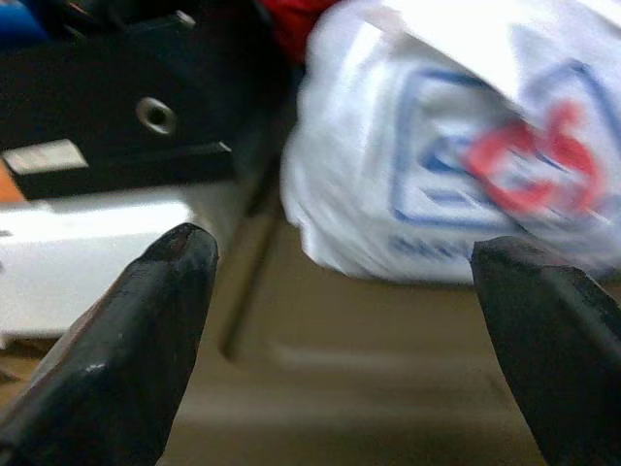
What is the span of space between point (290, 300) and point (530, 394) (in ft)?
0.624

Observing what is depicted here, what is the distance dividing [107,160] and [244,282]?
0.499ft

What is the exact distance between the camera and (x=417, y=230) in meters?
0.243

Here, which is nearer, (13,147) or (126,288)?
(126,288)

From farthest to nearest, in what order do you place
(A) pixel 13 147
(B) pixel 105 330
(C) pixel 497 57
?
(A) pixel 13 147 > (C) pixel 497 57 > (B) pixel 105 330

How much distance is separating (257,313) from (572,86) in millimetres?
214

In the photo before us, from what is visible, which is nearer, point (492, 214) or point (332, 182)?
point (492, 214)

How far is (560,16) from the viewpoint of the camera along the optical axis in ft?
0.666

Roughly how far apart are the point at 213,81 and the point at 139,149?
0.269 ft

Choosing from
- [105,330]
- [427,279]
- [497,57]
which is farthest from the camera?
[427,279]

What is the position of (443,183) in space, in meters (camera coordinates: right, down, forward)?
(0.078, -0.026, 0.229)

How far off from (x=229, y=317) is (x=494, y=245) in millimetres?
192

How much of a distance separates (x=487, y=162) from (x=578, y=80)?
5.7cm

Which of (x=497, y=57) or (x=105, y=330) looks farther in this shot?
(x=497, y=57)

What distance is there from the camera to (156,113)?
0.284 m

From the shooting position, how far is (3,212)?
0.382m

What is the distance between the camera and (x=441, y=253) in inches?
9.60

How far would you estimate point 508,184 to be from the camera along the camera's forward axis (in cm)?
21.2

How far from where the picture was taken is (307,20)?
1.197ft

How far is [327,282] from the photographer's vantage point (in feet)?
0.882

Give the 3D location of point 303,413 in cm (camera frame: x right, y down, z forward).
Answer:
(-0.4, 9.0, 19.1)

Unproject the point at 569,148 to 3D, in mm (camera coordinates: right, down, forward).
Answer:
(131, -41, 199)

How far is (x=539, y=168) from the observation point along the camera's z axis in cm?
20.5
